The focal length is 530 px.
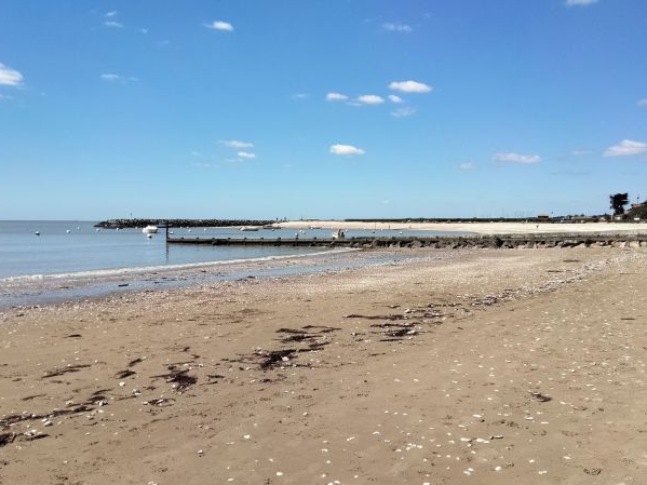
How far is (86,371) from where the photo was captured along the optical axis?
942cm

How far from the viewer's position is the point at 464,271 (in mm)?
29724

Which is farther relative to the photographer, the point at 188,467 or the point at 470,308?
the point at 470,308

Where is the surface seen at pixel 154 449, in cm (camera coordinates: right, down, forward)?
(-197, 243, 607)

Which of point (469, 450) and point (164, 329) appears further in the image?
point (164, 329)

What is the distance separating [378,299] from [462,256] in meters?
29.4

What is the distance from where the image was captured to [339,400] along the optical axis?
25.4 ft

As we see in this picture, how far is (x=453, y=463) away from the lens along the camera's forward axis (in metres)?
5.65

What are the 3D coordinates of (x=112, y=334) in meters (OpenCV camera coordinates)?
(-5.17, 2.26, 12.67)

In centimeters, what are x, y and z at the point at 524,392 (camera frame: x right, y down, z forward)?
(291, 219, 790)

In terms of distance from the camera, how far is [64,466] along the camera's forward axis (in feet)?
18.7

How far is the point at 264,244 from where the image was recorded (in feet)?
236

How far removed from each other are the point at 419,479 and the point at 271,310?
11.3m

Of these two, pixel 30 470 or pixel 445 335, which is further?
pixel 445 335

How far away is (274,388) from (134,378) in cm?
256

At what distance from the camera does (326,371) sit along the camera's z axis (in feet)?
30.6

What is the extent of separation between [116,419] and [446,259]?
37.1 m

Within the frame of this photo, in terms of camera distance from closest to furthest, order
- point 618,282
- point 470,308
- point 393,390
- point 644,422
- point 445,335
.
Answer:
point 644,422
point 393,390
point 445,335
point 470,308
point 618,282

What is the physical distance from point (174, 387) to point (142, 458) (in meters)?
2.63

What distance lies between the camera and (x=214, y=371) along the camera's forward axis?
938cm

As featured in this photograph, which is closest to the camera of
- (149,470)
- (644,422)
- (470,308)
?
(149,470)

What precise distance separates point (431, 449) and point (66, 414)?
499cm

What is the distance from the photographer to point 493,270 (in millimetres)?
30097
